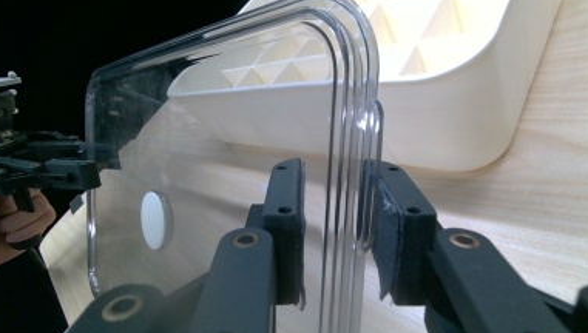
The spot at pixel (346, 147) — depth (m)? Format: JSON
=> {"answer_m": 0.091}
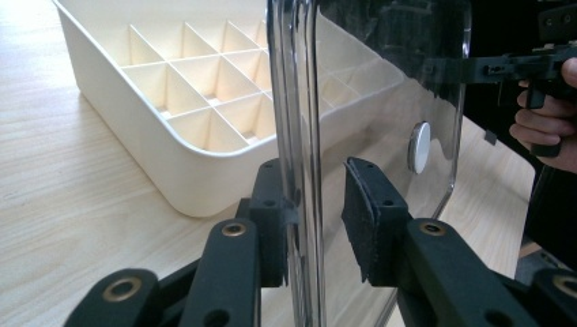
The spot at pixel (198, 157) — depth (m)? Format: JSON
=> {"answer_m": 0.160}
